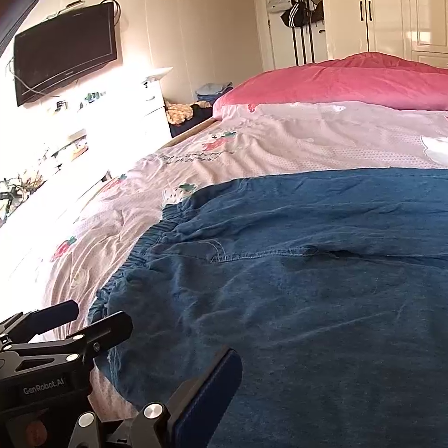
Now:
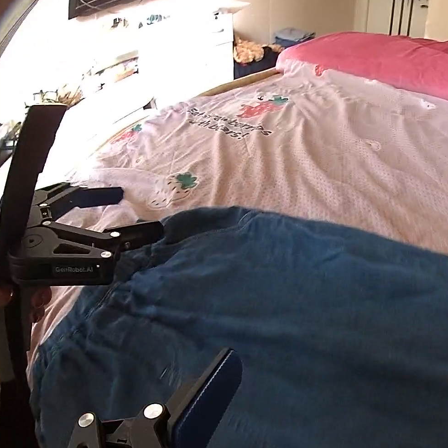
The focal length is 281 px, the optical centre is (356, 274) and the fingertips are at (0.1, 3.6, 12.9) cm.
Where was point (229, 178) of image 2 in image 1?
[218, 177]
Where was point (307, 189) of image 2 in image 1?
[274, 167]
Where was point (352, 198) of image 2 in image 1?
[303, 163]
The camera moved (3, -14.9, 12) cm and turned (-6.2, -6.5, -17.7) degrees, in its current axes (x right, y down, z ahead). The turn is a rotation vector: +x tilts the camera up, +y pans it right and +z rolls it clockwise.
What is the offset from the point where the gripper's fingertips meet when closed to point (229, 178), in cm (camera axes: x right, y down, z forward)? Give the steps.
In image 1: (218, 177)
Lens distortion: too large to triangulate
Depth ≈ 28.9 cm
Right of the camera ≈ -14.8 cm
Down from the camera ≈ -11.2 cm
From the fingertips = (right, down, depth) - fingertips = (-14.8, -11.2, 28.9) - (0.1, 3.6, 12.9) = (-14.9, -14.8, 16.0) cm
Is that point where the fingertips would close? no
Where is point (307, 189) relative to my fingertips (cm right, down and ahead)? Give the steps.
In image 1: (274, 167)
Lens distortion: too large to triangulate
Depth ≈ 27.9 cm
Right of the camera ≈ -5.1 cm
Down from the camera ≈ -8.8 cm
From the fingertips = (right, down, depth) - fingertips = (-5.1, -8.8, 27.9) - (0.1, 3.6, 12.9) = (-5.2, -12.4, 15.0) cm
Is that point where the fingertips would close? no
